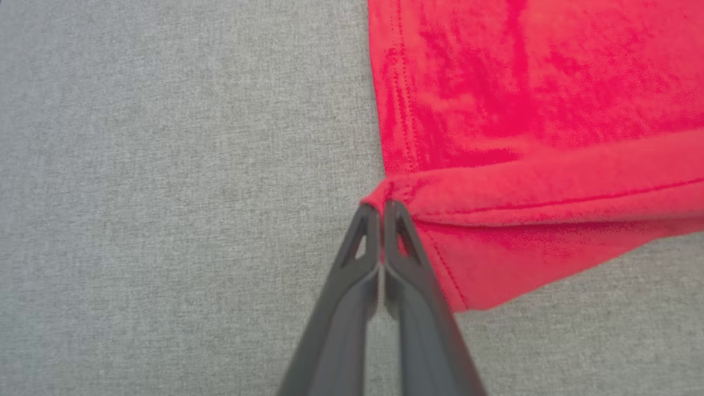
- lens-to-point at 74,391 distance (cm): 17
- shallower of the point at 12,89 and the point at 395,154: point at 395,154
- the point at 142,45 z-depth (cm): 21
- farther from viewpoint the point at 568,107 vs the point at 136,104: point at 136,104
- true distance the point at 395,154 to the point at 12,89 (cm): 24
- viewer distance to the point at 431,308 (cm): 7
